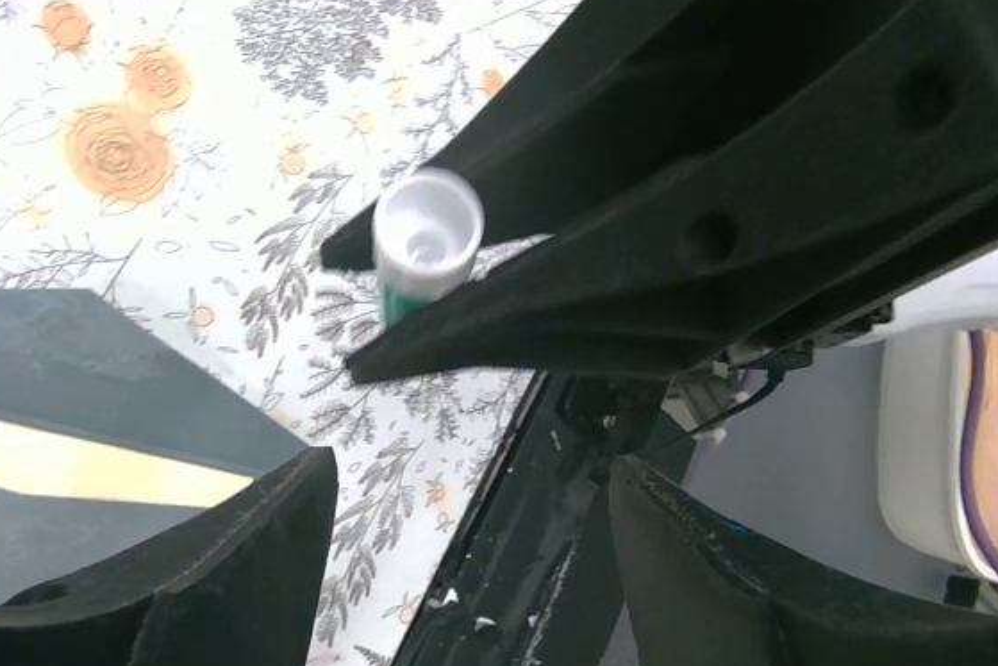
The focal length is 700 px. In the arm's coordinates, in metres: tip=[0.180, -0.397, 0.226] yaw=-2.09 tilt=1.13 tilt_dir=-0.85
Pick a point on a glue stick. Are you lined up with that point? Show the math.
Glue stick: at (429, 215)
Spot straight below the gripper: (224, 476)
Offset right in the image ~ -0.022 m (measured parallel to the ground, though from here the point appears right of the landing spot)
Offset up in the image ~ 0.045 m
Image right, in the arm's axes = (cos(yaw), sin(yaw)) = (cos(-2.09), sin(-2.09)) = (-0.496, -0.868)
Image up, in the arm's axes = (-sin(yaw), cos(yaw)) = (0.868, -0.496)
Move = offset right * image right + offset up * image up = -0.022 * (-0.496, -0.868) + 0.045 * (0.868, -0.496) = (0.050, -0.003) m
Target = tip + move = (0.180, -0.397) + (0.050, -0.003) = (0.230, -0.400) m
Length of the move = sqrt(0.050**2 + (-0.003)**2) = 0.050 m
Lined up (within 0.02 m)? 0.050 >= 0.02, so no
